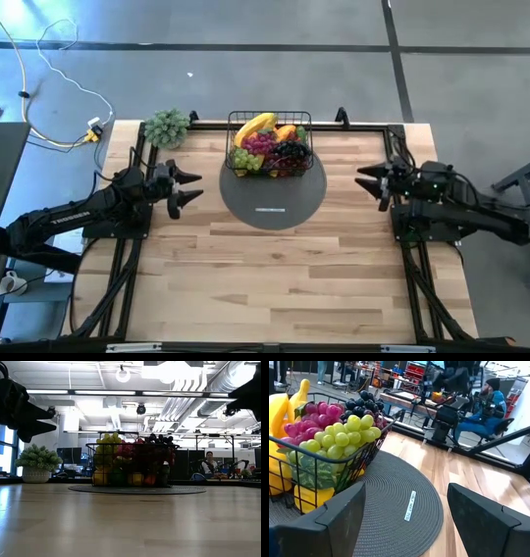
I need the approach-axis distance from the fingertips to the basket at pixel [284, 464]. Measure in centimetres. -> 11.5 cm.
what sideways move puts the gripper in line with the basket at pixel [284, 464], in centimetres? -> 15.4 cm left.
